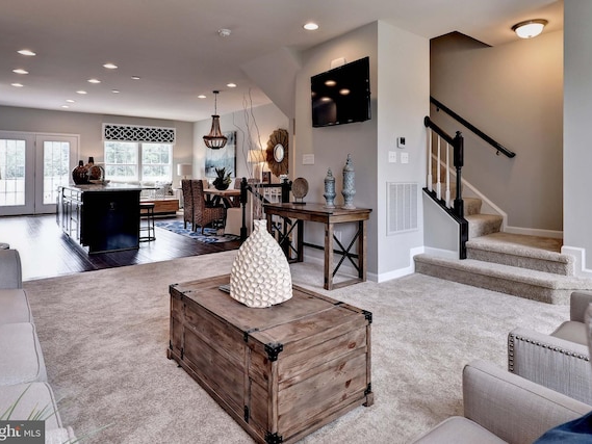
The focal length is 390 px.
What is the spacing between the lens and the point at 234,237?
23.2 feet

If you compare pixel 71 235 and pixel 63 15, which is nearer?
pixel 63 15

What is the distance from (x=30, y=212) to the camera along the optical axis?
34.0 feet

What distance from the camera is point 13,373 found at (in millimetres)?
1349

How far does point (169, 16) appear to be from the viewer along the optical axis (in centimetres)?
398

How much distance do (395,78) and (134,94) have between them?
587cm

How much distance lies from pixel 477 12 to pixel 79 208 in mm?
5692

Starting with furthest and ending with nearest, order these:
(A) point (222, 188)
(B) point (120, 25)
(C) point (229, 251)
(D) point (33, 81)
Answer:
(A) point (222, 188) → (D) point (33, 81) → (C) point (229, 251) → (B) point (120, 25)

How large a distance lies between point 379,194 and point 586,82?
6.76 feet

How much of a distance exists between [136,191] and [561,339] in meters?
5.78

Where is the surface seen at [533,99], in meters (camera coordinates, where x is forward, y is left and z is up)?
(4.59, -2.85, 1.47)

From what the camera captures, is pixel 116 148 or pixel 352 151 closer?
pixel 352 151

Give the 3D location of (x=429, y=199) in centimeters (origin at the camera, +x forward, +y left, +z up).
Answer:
(459, -159, 27)

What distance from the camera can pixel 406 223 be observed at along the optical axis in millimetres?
4449

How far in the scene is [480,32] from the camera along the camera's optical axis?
14.5 feet

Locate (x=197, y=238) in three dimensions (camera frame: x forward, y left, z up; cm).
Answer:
(699, 176, -30)

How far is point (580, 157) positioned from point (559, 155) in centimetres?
110

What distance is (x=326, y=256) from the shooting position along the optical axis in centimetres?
385

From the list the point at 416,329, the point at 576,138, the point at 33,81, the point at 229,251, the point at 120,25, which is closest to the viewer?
the point at 416,329

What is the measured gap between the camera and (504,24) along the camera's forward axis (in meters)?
4.17

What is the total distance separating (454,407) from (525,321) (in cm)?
151

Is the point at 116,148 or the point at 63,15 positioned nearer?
the point at 63,15

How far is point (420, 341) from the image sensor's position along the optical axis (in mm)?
2610
